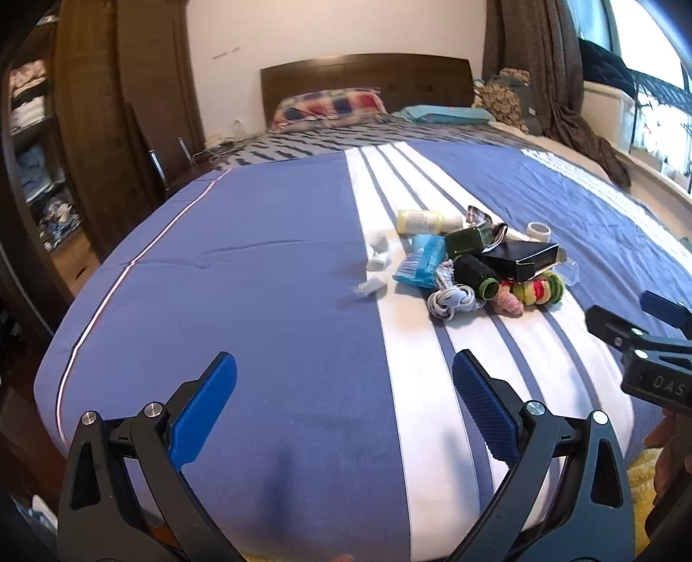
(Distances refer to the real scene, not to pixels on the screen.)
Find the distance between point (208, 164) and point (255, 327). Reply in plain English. The straight-line distance between point (208, 164) and point (255, 327) is 145.0 cm.
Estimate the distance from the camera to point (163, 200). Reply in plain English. Point (163, 200) sits 124.1 cm from the camera.
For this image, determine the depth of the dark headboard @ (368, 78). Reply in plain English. Along the camera's viewing axis, the dark headboard @ (368, 78) is 140.4 cm out.
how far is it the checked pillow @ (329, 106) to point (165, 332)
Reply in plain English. From the checked pillow @ (329, 106) to point (165, 332) it is 143.0 cm.
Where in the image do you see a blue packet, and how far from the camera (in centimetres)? (422, 262), 24.4 cm
